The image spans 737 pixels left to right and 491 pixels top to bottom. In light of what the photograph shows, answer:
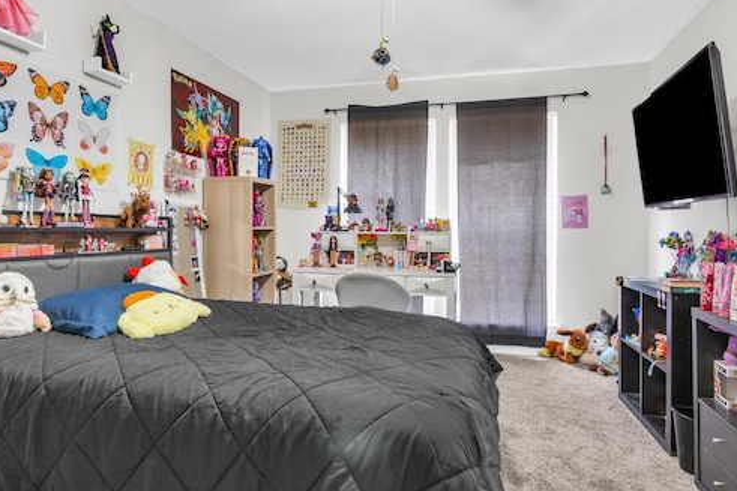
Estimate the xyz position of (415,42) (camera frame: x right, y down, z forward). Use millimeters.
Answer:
(361, -1568, 3466)

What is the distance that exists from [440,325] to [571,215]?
2530 mm

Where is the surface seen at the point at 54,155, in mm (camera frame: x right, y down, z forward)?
(-1665, -481, 2403)

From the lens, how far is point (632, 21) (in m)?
3.11

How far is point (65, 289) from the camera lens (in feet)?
7.43

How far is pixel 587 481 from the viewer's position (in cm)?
207

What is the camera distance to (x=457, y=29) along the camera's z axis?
127 inches

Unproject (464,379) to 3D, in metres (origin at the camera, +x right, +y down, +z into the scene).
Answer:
(0.31, 0.43, 1.50)

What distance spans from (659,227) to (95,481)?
4056 millimetres

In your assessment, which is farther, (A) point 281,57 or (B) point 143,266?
(A) point 281,57

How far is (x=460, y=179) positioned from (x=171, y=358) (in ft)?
10.7

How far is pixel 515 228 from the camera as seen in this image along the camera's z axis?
418 centimetres

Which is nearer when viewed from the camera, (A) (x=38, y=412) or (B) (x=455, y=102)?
(A) (x=38, y=412)

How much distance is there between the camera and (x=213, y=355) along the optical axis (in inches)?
63.6

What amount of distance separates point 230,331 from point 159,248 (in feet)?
4.24

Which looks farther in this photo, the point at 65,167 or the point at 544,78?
the point at 544,78

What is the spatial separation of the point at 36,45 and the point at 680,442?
360 cm

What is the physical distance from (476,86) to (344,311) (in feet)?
9.30

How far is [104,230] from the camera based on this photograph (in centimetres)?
256

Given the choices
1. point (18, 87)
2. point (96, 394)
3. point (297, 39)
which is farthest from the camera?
point (297, 39)

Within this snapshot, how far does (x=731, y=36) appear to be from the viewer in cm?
257

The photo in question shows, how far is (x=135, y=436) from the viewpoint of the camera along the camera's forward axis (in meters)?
1.30

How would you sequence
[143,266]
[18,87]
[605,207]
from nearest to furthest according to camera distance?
[18,87] < [143,266] < [605,207]
